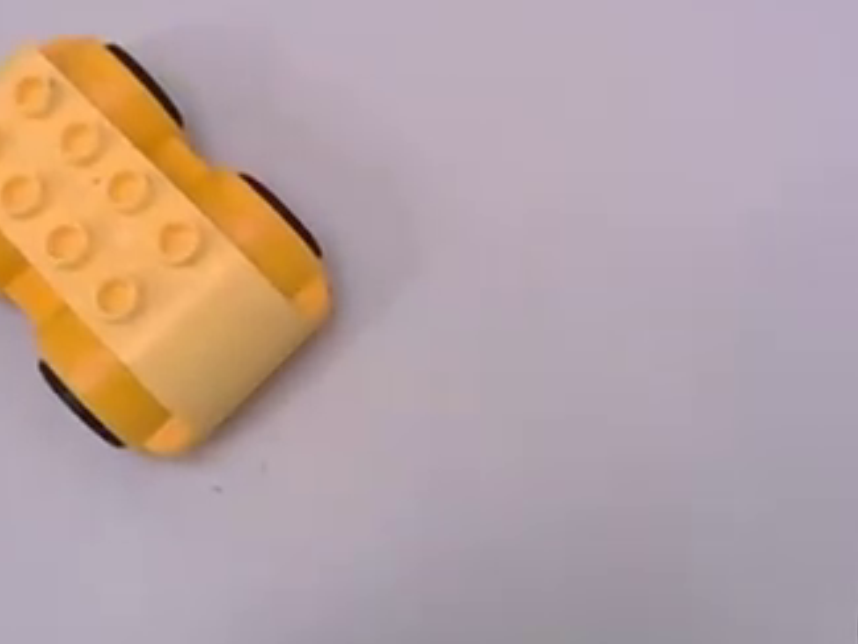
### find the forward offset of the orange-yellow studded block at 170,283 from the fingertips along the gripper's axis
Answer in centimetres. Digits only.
10.6

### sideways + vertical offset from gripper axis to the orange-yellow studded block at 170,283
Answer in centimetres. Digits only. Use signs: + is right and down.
-3.8, 2.8

